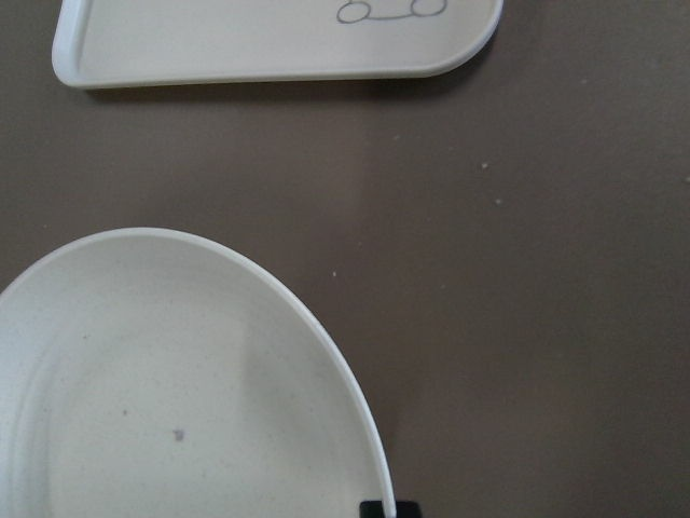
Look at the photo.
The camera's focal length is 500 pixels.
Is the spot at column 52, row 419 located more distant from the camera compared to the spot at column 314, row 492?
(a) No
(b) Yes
b
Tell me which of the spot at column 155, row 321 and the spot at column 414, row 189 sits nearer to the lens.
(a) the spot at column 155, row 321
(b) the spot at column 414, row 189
a
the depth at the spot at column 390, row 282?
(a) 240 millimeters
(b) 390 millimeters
a
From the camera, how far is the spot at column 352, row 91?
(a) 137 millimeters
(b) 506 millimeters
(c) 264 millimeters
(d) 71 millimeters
c
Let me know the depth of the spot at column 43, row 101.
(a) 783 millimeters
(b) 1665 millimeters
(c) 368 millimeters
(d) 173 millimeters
c
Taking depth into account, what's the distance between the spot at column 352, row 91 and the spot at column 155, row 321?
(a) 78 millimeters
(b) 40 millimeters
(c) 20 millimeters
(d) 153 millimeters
d
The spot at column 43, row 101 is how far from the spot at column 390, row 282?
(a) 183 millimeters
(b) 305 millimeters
b
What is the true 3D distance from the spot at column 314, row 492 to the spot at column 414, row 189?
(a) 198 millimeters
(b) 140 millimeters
b
